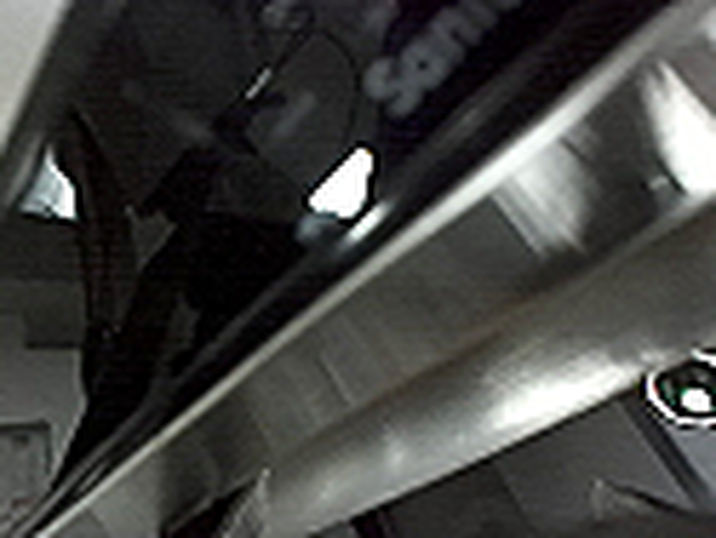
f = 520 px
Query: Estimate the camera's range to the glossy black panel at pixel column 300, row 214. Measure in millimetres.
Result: 92 mm
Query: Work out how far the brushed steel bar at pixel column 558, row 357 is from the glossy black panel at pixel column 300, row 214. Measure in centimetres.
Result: 6.5 cm
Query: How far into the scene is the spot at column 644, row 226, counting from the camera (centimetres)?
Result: 8.2 cm
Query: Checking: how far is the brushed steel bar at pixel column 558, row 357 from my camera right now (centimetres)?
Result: 11.4 cm
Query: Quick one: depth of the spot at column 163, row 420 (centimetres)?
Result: 13.4 cm
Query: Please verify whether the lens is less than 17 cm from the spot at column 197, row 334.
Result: yes
